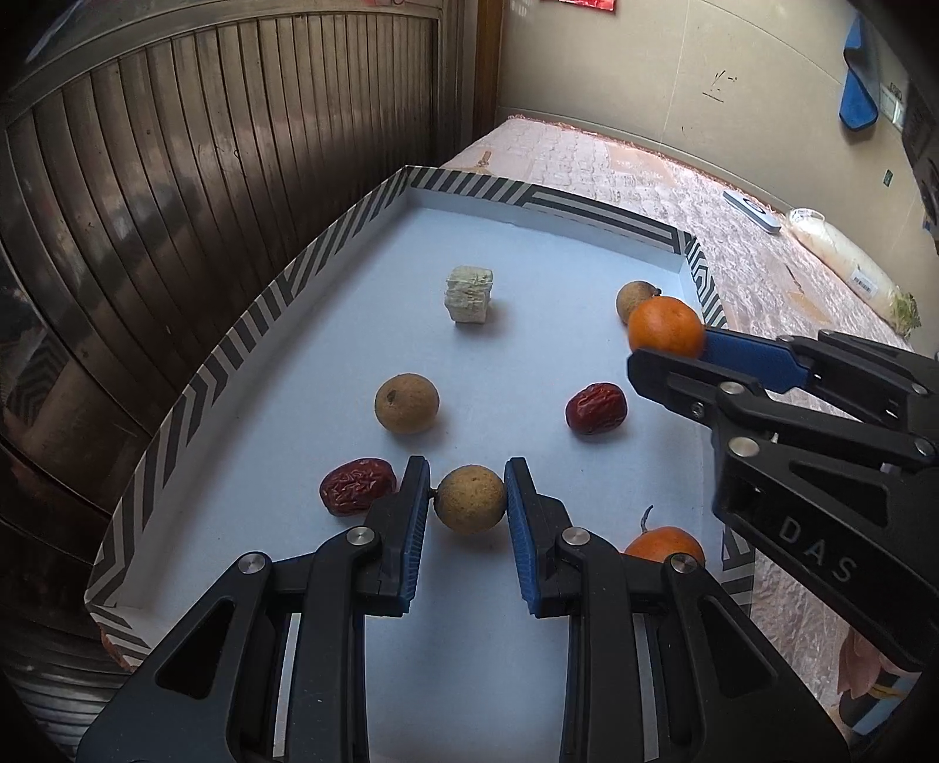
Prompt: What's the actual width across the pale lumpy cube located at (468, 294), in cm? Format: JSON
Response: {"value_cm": 2.1}

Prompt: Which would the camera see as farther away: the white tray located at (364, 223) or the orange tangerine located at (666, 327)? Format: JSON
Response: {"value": "white tray"}

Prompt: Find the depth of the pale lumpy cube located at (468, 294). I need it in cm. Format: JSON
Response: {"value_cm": 16.5}

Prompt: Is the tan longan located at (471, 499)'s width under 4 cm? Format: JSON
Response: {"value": true}

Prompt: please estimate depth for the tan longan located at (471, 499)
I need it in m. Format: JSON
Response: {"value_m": 0.105}

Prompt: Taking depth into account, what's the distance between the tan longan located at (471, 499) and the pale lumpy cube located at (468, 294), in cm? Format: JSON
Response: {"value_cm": 9.7}

